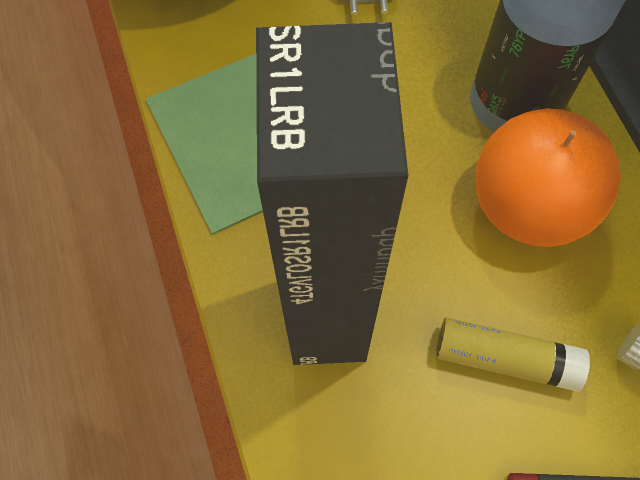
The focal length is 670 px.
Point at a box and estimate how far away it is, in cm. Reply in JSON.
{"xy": [329, 179], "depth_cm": 16.4}
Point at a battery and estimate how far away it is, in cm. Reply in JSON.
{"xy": [513, 354], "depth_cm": 32.1}
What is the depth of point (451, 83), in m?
0.409
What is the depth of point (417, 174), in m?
0.384
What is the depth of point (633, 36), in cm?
41.2
